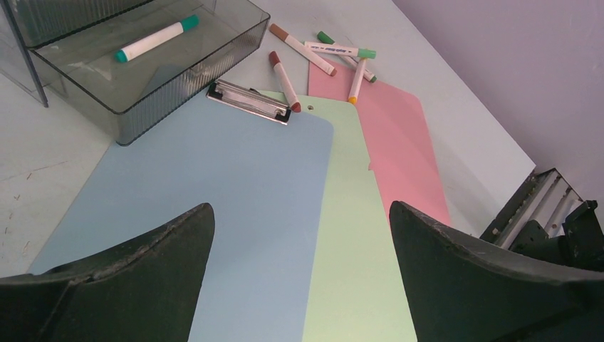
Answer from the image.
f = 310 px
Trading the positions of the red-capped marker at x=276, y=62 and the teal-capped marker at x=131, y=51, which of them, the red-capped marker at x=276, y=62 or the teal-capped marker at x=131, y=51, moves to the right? the teal-capped marker
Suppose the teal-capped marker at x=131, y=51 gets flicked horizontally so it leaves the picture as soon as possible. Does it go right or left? left
